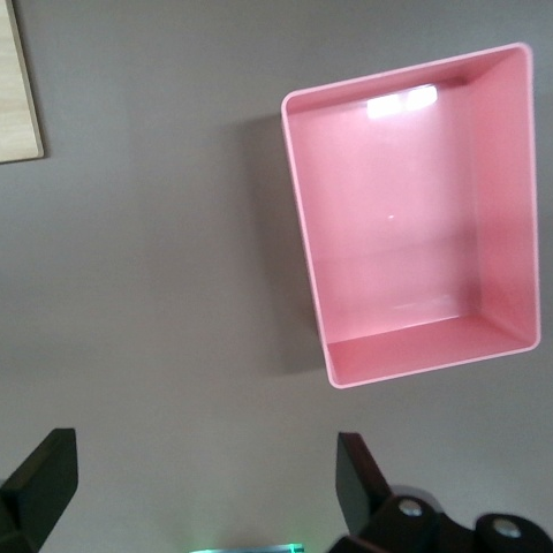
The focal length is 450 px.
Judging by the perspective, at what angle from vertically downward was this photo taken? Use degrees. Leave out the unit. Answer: 16
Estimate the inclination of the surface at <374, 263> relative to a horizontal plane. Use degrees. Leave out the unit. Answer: 0
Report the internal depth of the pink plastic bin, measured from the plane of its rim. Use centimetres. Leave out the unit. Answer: 10
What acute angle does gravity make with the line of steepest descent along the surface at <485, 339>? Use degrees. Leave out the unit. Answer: 3
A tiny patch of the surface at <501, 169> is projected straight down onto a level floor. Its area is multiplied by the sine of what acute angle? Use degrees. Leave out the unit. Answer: 2
